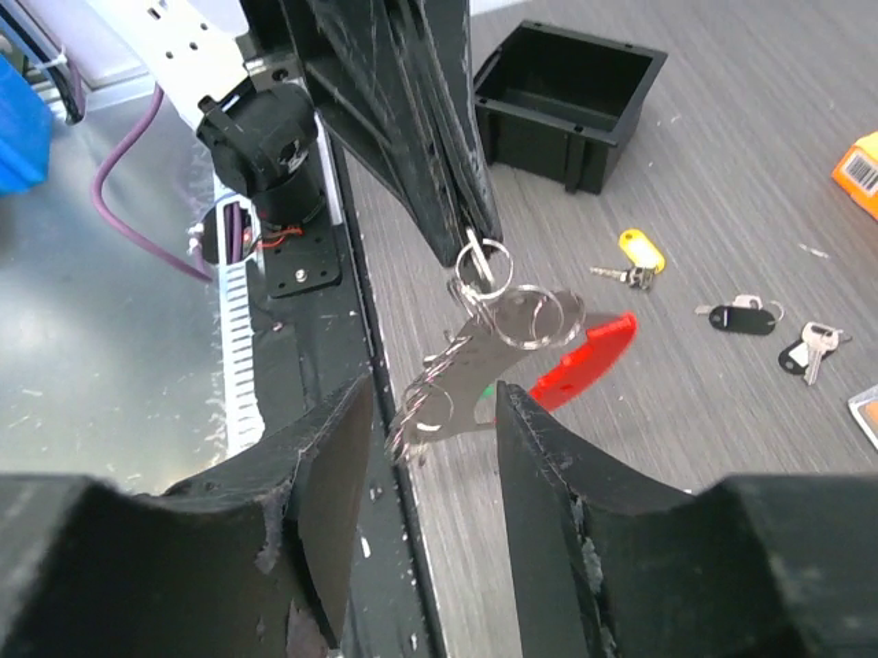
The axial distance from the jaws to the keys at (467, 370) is 3.7 cm.
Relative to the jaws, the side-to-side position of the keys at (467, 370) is 1.3 cm to the right.
